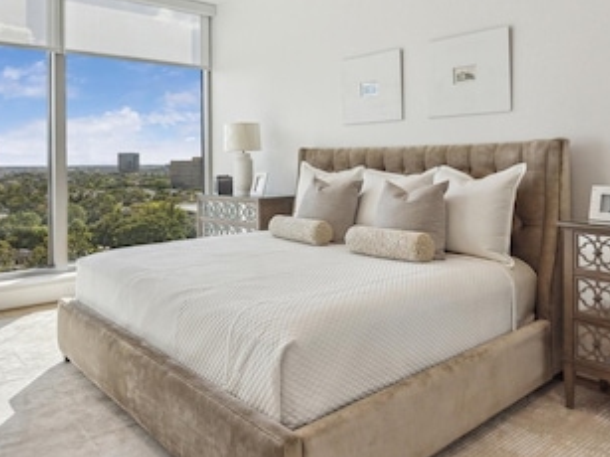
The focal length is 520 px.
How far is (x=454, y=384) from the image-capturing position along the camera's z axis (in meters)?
2.20

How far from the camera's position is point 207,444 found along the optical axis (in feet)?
5.82

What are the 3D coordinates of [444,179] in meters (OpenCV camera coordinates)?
(0.81, -0.31, 3.27)

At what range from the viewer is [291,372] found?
1643mm

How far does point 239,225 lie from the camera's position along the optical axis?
4529 mm

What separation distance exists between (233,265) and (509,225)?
1512mm

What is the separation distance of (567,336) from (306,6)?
3262mm

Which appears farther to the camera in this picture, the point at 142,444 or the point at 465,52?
the point at 465,52

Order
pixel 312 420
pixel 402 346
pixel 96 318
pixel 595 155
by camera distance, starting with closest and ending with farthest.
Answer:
pixel 312 420, pixel 402 346, pixel 96 318, pixel 595 155

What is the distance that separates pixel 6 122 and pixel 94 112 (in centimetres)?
79

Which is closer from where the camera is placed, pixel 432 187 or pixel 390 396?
pixel 390 396

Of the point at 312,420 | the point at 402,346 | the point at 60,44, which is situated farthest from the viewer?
the point at 60,44

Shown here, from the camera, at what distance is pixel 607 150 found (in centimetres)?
306

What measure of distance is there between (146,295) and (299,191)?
1.91 m

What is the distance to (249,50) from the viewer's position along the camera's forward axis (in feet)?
16.6

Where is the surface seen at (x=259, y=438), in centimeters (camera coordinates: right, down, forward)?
(-15, 63, 159)

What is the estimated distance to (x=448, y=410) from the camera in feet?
7.17

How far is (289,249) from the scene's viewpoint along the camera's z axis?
118 inches

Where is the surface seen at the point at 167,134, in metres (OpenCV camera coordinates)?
(-1.44, -0.98, 5.12)

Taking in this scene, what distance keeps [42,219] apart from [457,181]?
3434 millimetres

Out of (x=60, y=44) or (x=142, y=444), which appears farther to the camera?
(x=60, y=44)

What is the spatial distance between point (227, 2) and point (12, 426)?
175 inches

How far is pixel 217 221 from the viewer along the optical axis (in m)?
4.77
